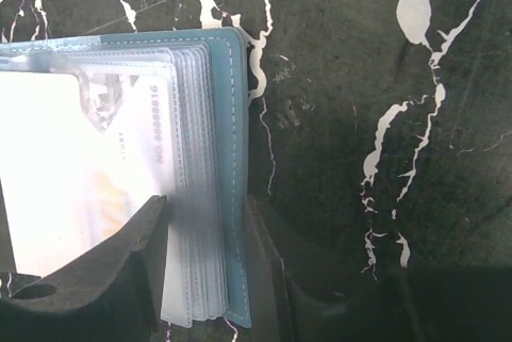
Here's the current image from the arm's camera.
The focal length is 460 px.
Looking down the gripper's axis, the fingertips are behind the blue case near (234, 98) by 0.021 m.
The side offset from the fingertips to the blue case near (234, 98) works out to 0.009 m to the right.
